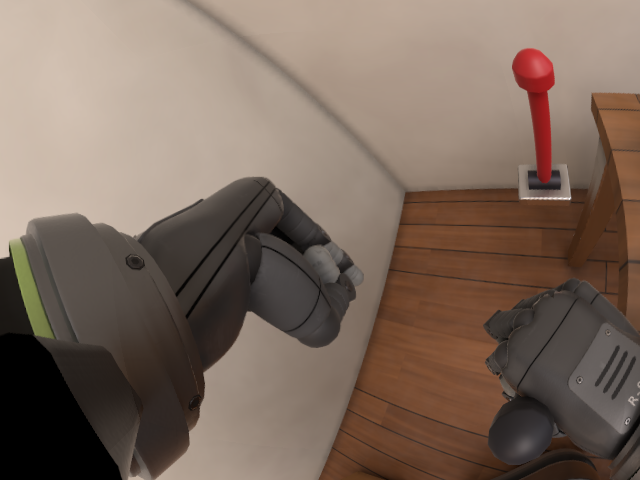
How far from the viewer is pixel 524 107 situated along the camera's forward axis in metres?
0.415

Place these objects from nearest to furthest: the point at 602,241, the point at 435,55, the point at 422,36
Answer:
the point at 422,36, the point at 435,55, the point at 602,241

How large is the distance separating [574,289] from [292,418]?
0.777m

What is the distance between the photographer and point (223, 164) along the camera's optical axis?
0.494 m

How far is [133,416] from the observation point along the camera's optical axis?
0.062ft

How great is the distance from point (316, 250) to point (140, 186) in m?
0.417

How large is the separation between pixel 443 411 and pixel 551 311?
76.1 centimetres

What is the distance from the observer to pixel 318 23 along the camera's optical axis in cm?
41.0

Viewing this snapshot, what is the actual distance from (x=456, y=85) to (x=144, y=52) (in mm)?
643

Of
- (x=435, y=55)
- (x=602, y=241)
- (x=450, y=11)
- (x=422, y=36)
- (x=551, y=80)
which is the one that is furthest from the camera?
(x=602, y=241)

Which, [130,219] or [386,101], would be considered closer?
[130,219]

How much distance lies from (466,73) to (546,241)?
0.533 m

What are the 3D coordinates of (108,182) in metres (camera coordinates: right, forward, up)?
(-0.355, 0.340, 0.097)

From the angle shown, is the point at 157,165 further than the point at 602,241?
No

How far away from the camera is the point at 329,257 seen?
0.406 feet

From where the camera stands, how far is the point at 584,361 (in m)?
0.059

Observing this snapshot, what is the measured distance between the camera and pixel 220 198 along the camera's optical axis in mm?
85

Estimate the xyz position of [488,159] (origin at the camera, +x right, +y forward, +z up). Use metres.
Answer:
(0.488, 0.638, 0.233)

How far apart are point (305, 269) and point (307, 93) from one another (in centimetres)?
68.0

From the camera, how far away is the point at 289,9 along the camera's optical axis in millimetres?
386

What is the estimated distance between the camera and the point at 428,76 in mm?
463

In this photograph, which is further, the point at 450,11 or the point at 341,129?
the point at 341,129

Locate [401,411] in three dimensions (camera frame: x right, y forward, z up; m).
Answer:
(0.260, 0.699, -0.548)
